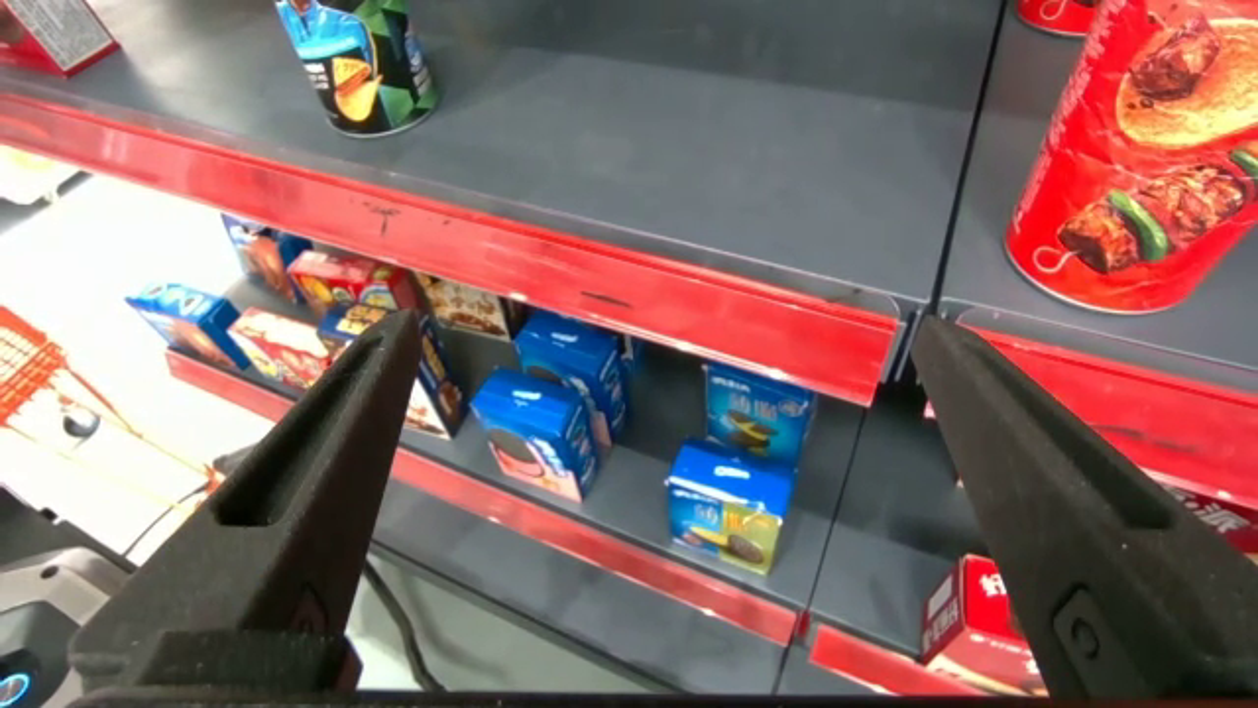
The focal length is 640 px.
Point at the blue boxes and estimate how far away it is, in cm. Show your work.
Position in the image: (738, 472)
Opposite edges: (667, 489), (782, 522)
Apparent size = sqrt((782 - 667)^2 + (522 - 489)^2) = 120 px
True size: about 9.8 cm
Depth = focal length * true size / apparent size = 640 * 9.8 / 120 = 52.3 cm
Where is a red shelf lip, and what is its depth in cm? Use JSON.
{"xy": [588, 276], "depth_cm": 30.9}
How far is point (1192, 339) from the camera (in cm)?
22.7
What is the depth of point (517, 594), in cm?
101.3
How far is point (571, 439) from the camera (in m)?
0.60
